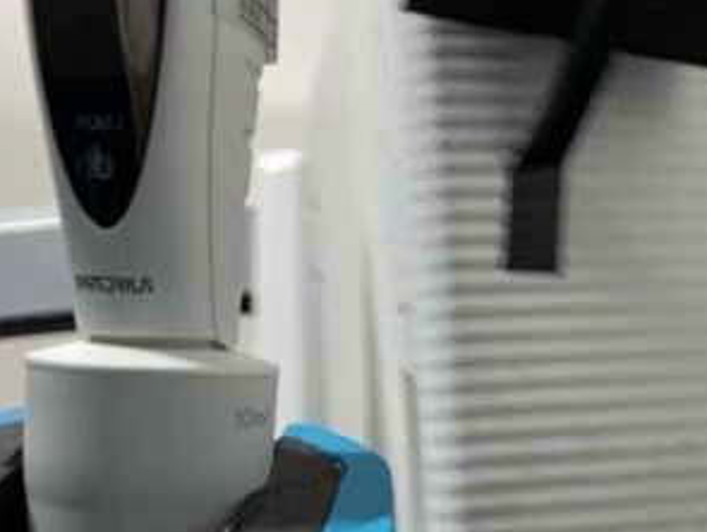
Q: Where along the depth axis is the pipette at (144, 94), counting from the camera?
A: around 112 millimetres
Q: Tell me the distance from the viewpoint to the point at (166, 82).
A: around 112 millimetres
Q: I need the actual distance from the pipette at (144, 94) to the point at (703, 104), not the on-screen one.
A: around 271 millimetres
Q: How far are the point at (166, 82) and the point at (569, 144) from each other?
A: around 231 millimetres
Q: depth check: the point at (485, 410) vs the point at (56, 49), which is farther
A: the point at (485, 410)
